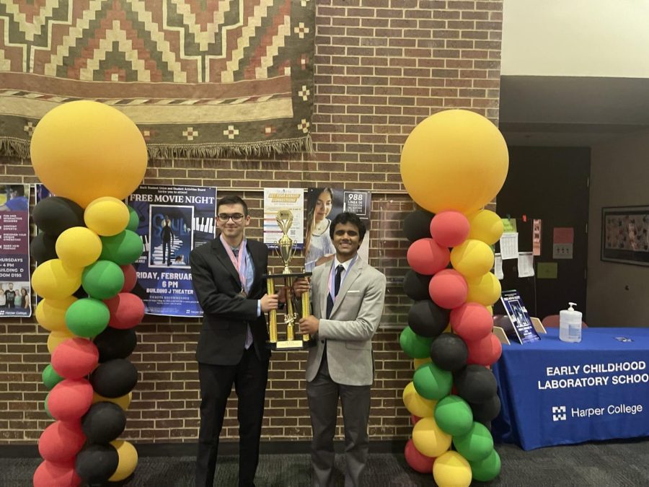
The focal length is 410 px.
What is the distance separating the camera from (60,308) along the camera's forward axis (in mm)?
2127

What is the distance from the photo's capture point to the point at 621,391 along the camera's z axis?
2887 mm

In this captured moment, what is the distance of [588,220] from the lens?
18.7 feet

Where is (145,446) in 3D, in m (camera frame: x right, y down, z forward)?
(-1.23, 1.39, 2.81)

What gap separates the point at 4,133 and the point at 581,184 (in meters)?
6.41

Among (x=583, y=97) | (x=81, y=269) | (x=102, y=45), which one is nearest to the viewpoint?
(x=81, y=269)

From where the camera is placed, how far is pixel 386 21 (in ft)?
9.00

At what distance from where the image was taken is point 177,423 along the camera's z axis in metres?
2.83

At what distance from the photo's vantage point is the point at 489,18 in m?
2.75

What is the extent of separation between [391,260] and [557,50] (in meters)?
1.96

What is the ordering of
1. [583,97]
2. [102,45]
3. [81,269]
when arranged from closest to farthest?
[81,269], [102,45], [583,97]

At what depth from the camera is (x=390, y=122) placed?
279 centimetres

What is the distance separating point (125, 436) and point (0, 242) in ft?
5.10

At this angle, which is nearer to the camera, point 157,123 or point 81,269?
point 81,269

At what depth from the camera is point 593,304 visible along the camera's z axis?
18.5ft

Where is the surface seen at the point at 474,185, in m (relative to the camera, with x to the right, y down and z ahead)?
(0.77, -0.30, 2.09)

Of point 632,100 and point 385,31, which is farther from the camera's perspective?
point 632,100

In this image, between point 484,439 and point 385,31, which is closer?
point 484,439

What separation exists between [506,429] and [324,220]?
6.47 feet

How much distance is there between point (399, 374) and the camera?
9.41ft

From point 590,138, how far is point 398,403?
4.52 metres

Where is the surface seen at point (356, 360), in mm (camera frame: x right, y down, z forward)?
(164, 595, 2086)

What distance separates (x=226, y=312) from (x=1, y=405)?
2.03 meters
